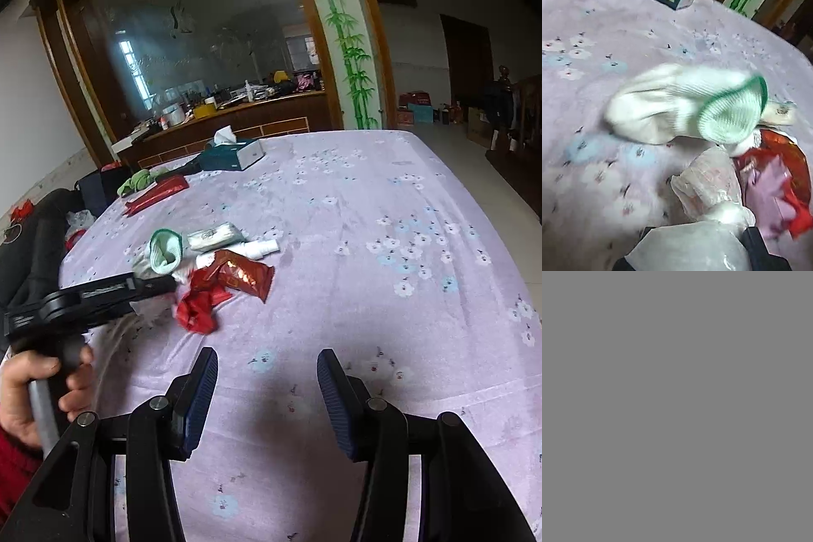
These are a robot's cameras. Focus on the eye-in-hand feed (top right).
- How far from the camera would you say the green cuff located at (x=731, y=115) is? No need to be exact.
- 17 cm
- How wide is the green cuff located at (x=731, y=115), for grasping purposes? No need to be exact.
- 4 cm
